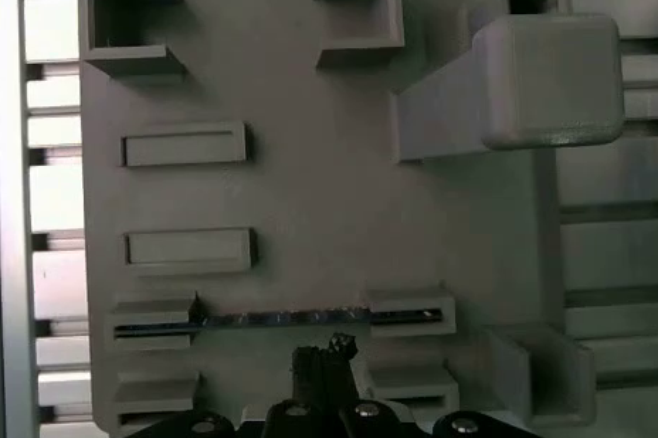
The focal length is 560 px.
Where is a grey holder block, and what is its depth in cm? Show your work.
Pixel: (541, 370)
Endpoints: (491, 378), (594, 371)
Span in the image = √((594 - 491)² + (378 - 371)²) = 103 px
Physical span ≈ 4.1 cm
Distance = focal length × physical span / span in the image = 560 × 4.1 / 103 = 22.3 cm
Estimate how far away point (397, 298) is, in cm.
23.7
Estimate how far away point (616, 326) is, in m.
0.266
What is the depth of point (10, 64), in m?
0.262
